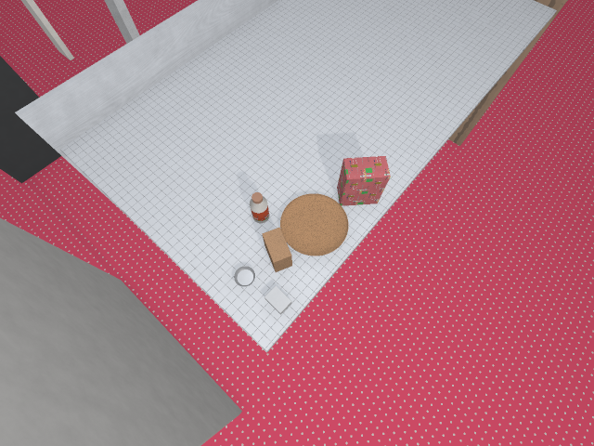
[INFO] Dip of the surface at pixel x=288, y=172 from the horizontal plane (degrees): 0°
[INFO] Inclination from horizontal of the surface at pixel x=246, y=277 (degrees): 0°
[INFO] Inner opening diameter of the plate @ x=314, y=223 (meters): 0.204 m
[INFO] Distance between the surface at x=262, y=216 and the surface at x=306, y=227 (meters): 0.141 m
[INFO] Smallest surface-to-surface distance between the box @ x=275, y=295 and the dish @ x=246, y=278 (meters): 0.052 m
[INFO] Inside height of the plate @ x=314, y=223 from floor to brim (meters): 0.018 m
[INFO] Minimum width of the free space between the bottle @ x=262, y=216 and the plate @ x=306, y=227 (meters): 0.038 m
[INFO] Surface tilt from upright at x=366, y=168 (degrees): 90°
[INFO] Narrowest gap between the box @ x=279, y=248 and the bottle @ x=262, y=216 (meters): 0.072 m
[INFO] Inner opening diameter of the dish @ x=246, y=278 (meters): 0.060 m
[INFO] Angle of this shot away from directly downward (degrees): 25°
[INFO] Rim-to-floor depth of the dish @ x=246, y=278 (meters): 0.012 m
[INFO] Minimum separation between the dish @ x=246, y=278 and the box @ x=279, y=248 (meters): 0.053 m
